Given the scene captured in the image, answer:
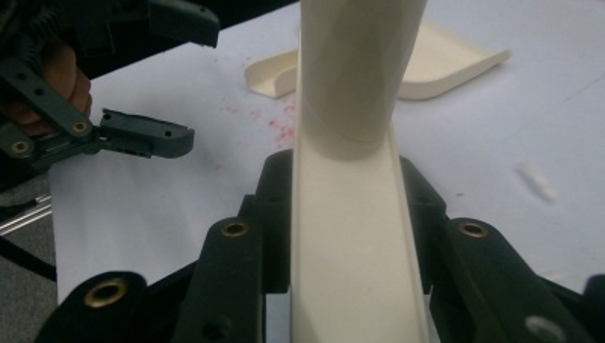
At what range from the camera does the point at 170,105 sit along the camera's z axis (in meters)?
0.28

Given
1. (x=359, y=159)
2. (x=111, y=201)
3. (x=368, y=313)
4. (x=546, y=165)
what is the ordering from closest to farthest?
(x=368, y=313), (x=359, y=159), (x=546, y=165), (x=111, y=201)

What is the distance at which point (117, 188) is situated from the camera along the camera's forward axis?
0.741 ft

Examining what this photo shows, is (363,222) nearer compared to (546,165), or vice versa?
(363,222)

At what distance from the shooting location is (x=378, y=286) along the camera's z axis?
69 mm

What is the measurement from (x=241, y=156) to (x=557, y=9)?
1.064ft

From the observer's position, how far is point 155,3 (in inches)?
7.22

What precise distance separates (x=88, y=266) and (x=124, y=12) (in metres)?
0.15

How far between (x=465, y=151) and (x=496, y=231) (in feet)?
0.51

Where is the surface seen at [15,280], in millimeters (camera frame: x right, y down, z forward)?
(-813, 309, 945)

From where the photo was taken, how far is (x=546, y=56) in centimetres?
26.0

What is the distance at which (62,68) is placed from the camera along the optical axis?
177mm

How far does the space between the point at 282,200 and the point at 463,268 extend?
43mm

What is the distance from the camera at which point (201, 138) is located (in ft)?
0.81

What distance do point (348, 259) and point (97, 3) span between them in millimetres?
188

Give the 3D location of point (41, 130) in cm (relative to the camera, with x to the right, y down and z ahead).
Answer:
(-12.4, -1.9, 15.6)

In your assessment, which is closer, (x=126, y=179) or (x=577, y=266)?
(x=577, y=266)

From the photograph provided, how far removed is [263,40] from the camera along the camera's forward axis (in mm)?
328

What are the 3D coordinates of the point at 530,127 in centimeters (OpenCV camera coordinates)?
(15.2, -2.9, 21.5)

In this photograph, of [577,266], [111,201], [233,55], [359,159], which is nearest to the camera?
[359,159]

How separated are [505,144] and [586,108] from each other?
70mm

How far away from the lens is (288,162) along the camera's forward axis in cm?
10.0

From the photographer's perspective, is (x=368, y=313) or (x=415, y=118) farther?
(x=415, y=118)
